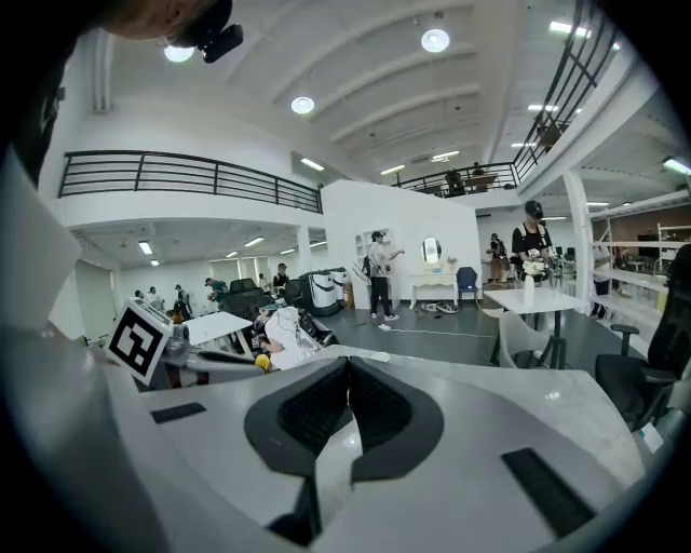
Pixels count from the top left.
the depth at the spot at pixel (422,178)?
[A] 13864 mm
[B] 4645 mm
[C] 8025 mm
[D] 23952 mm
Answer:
B
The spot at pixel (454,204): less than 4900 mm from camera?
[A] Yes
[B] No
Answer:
A
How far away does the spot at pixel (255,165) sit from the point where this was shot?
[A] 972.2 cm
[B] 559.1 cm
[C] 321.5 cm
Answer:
C
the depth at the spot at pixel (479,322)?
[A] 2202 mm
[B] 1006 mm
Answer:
A
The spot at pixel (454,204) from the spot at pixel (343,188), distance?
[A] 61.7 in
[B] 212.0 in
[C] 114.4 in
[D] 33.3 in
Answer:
C
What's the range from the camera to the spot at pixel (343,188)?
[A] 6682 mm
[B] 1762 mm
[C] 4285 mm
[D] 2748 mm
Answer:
C
